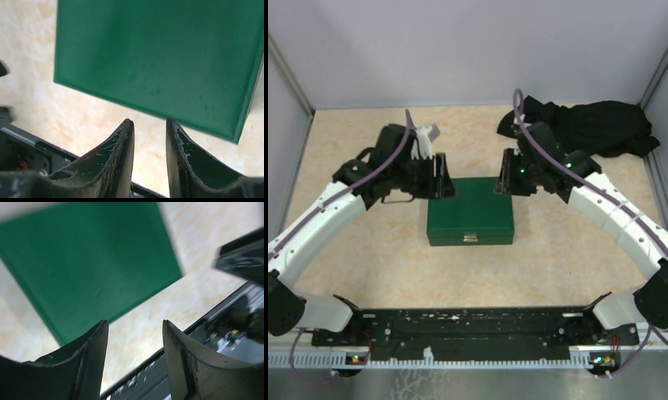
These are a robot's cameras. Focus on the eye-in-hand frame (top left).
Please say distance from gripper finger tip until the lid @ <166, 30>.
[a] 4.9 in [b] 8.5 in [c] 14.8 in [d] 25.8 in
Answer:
a
